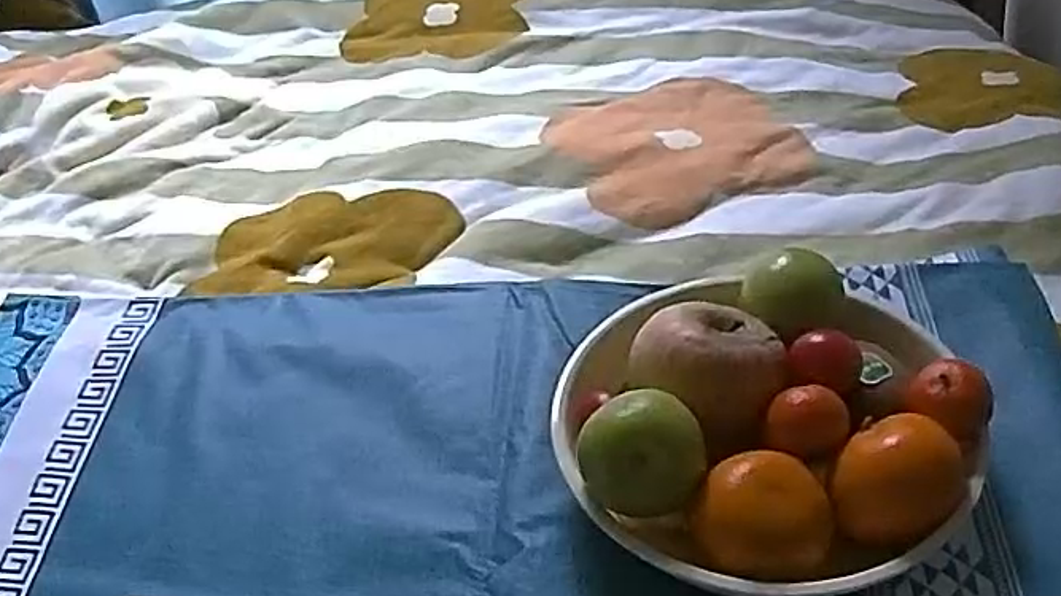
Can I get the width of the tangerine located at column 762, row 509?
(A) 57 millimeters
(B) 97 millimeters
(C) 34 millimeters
(A)

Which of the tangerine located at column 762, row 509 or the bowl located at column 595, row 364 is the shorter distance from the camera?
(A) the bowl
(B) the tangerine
(B)

